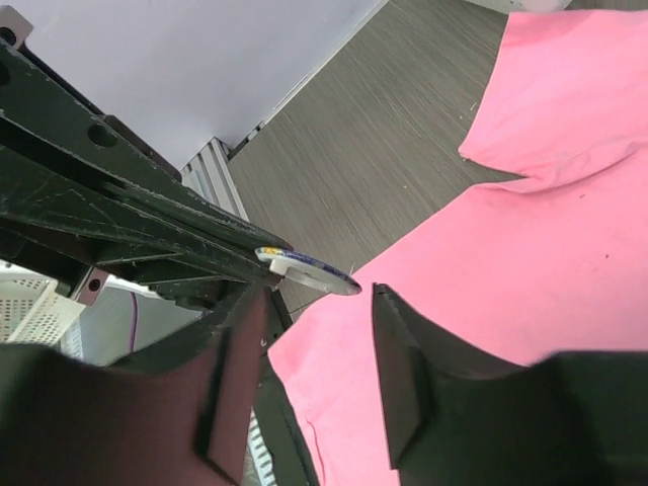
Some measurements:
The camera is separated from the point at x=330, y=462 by 43.1 cm.
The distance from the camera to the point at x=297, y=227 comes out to 55.4 cm.
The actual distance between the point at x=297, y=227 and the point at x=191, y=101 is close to 29.8 cm.
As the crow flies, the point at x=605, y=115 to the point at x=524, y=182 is 9.3 cm.
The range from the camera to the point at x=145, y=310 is 70.1 cm.
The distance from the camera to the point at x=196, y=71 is 62.0 cm.
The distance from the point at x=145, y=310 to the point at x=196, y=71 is 41.5 cm.
